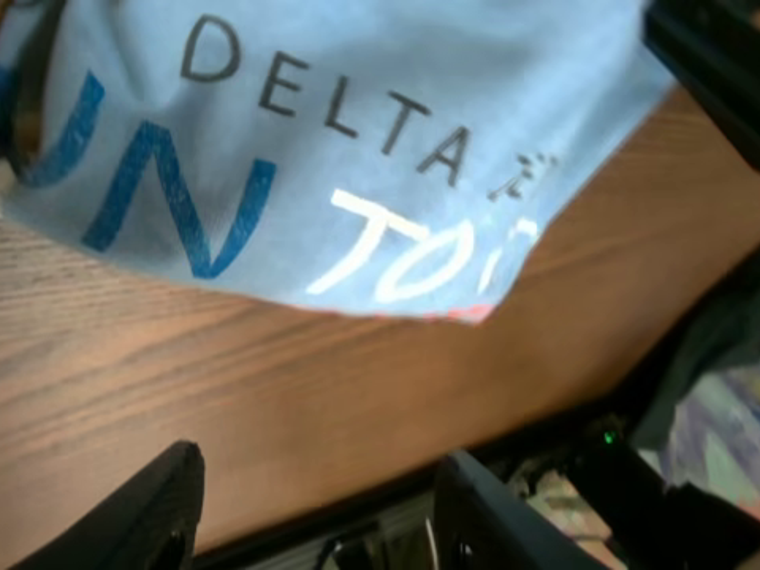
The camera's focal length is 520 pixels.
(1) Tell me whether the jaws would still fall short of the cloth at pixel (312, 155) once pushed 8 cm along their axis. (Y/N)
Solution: N
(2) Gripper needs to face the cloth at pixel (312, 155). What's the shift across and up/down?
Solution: Adjust 0.2 cm left and 4.8 cm up.
